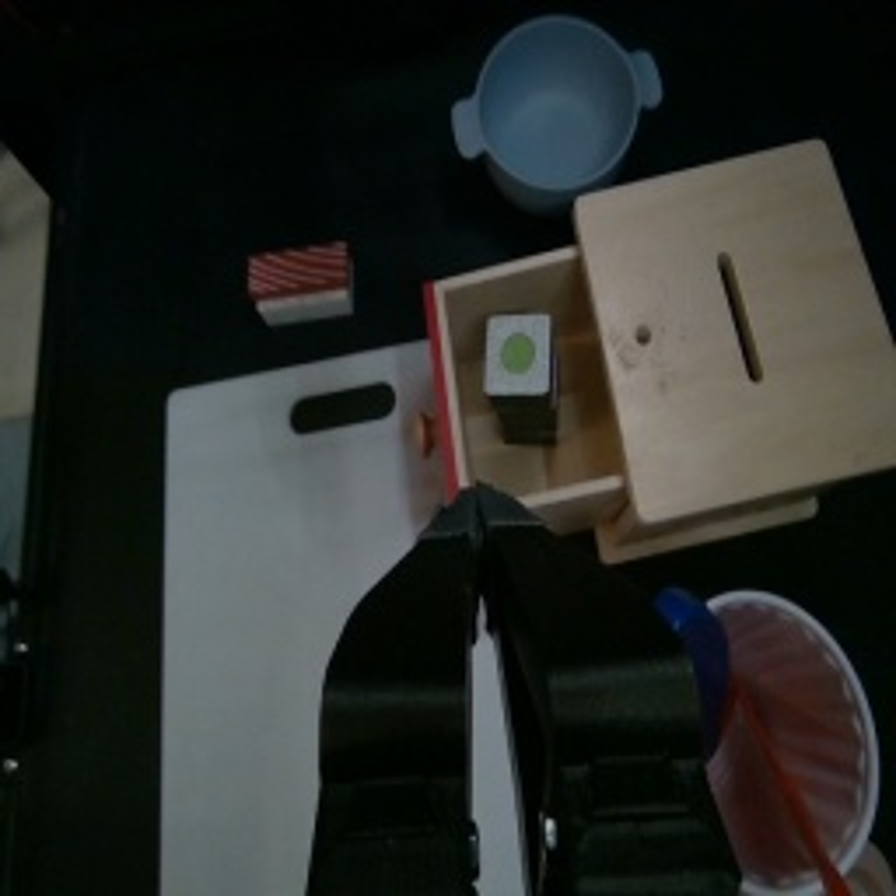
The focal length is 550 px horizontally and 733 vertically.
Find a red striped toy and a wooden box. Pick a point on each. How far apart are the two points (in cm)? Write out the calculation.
Red striped toy: pixel (302, 271), depth ≈ 43.6 cm
Wooden box: pixel (719, 299), depth ≈ 31.6 cm
Gap in the image plane ≈ 27.7 cm
Depth gap = 43.6 − 31.6 = 12.0 cm
Straight-line distance = √(gap in the image plane² + depth gap²) = √(27.7² + 12.0²) = 30.2 cm
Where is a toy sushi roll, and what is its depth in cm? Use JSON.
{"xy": [519, 362], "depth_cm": 32.8}
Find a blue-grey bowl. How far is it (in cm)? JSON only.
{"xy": [561, 99], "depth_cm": 48.2}
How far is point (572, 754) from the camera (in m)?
0.071
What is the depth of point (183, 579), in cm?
40.7
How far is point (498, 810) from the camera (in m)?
0.356
